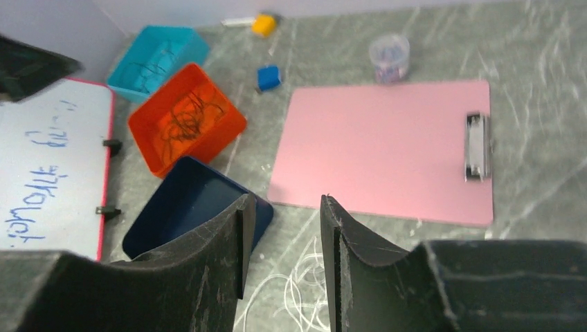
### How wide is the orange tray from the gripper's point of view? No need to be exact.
199 millimeters wide.

